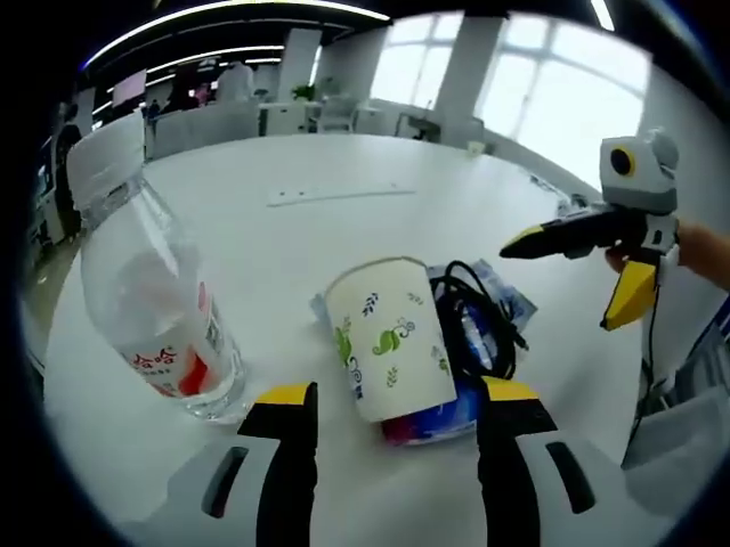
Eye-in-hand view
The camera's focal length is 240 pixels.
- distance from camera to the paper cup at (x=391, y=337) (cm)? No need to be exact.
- about 11 cm
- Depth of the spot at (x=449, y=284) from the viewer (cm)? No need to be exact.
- about 20 cm
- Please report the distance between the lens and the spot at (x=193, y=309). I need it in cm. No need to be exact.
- about 7 cm
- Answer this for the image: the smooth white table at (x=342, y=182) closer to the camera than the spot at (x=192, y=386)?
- no
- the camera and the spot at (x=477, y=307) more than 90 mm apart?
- yes
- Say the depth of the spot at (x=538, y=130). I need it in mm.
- about 1688 mm
